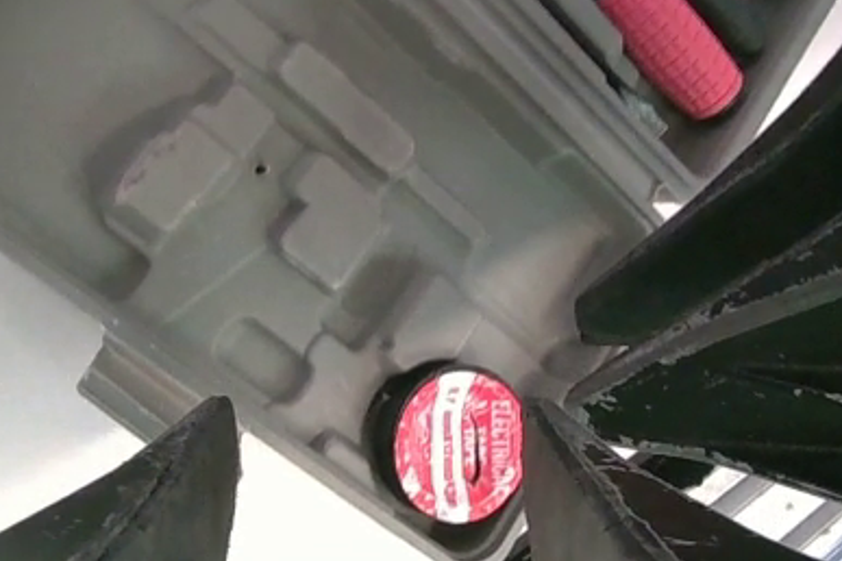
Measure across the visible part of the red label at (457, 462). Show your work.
True size ≈ 4.1 cm
Endpoints: (457, 370), (457, 522)
Size in the image = 522 - 370 = 152 px
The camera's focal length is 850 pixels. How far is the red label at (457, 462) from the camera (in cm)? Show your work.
Depth = focal length · true size / size in the image = 850 · 4.1 / 152 = 22.9 cm
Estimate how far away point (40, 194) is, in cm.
20.2
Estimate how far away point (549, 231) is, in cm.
26.2
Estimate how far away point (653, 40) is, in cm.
25.6
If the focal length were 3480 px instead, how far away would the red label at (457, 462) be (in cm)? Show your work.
Depth = focal length · true size / size in the image = 3480 · 4.1 / 152 = 93.9 cm
